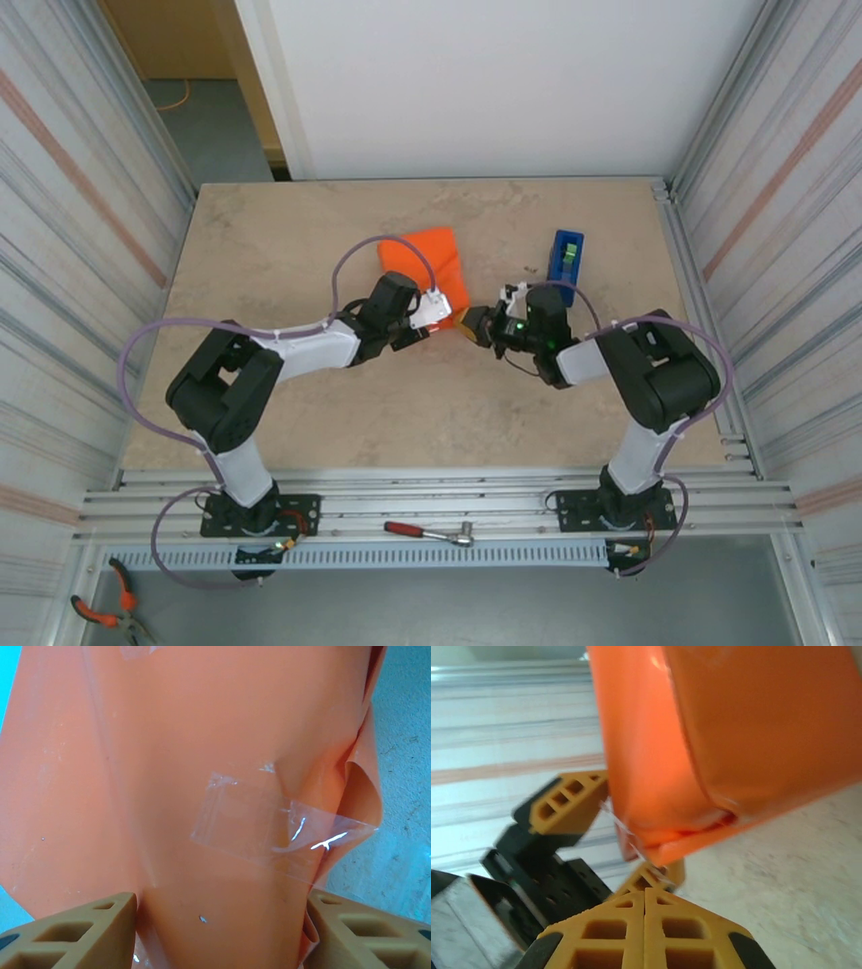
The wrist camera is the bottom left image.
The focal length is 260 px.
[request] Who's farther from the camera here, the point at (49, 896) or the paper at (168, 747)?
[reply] point at (49, 896)
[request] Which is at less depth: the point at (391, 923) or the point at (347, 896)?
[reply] point at (391, 923)
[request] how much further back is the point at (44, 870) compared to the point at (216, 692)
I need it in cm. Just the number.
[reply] 3.9
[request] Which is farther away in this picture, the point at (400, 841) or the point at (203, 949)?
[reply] point at (400, 841)
